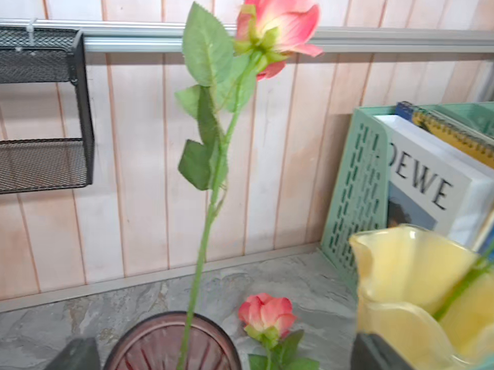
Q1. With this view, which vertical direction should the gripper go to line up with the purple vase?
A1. down

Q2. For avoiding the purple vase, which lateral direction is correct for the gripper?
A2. right

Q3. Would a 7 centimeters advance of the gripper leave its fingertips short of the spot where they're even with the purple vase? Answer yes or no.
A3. yes

